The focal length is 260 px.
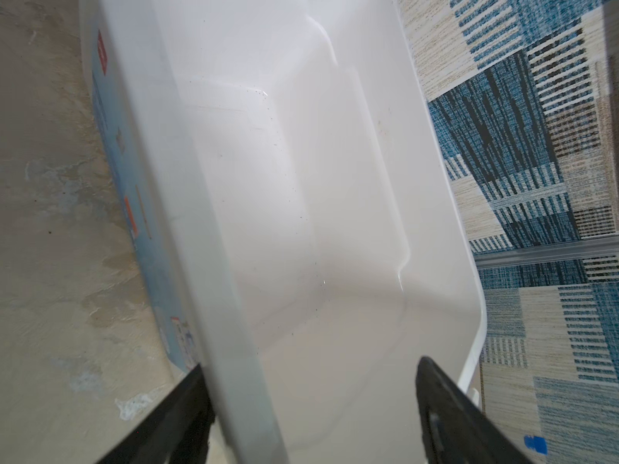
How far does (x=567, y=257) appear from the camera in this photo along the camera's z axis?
0.68 m

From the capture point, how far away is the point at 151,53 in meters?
0.09

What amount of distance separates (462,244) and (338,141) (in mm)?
156

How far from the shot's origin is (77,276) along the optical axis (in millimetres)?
186

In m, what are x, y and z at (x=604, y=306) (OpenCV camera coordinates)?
(0.692, 0.162, 0.591)

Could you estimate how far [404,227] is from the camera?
0.26 m

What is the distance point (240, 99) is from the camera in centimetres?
28.7

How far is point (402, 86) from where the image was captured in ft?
0.73

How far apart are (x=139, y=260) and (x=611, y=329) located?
90.5 centimetres

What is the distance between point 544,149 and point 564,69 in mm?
155

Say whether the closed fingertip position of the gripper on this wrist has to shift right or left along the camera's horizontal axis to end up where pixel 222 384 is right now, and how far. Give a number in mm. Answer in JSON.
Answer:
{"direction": "left", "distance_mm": 29}

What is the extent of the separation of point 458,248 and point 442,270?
27mm

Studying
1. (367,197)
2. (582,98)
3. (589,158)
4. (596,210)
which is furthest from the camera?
(596,210)

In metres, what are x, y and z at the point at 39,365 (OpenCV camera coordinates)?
(-0.165, 0.077, 0.168)

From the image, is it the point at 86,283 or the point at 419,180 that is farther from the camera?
the point at 419,180

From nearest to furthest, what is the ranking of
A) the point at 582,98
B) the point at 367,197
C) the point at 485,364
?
the point at 367,197
the point at 582,98
the point at 485,364

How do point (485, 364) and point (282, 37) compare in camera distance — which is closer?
point (282, 37)

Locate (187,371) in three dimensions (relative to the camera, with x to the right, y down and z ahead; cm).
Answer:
(-9.2, 9.8, 20.3)

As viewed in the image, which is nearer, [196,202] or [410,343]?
[196,202]

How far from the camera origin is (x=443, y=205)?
232 mm

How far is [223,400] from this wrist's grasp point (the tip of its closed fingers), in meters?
0.03

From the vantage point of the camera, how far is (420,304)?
0.867 ft

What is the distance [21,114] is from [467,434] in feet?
0.95

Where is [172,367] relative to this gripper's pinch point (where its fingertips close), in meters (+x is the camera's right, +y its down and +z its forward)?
(-0.110, 0.052, 0.118)

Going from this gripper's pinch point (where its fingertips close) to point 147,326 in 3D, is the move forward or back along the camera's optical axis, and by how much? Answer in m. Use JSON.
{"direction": "forward", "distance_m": 0.113}

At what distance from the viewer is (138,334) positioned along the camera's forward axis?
0.20 m

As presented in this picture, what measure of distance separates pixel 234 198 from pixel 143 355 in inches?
5.65
